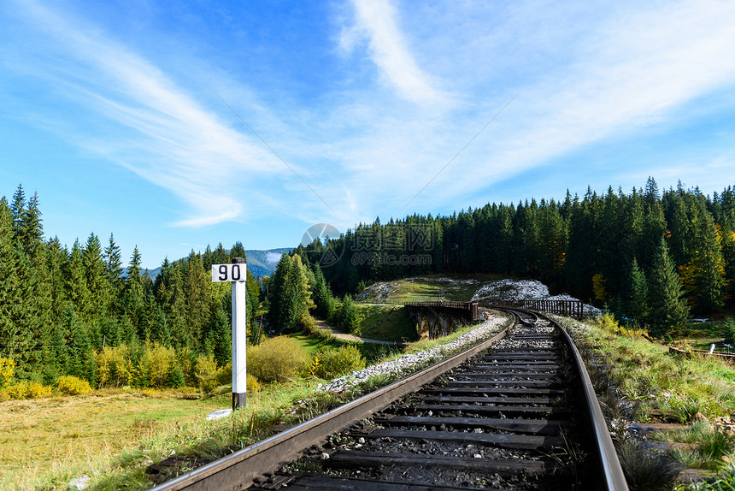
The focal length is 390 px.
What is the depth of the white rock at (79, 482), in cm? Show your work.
Opposite edges: (69, 485), (90, 478)
Actual size ~ 16.8 cm
Size in the image = sqrt((90 - 69)**2 + (485 - 478)**2) = 22 px
Depth = focal length * actual size / size in the image = 390 * 16.8 / 22 = 297.8 cm
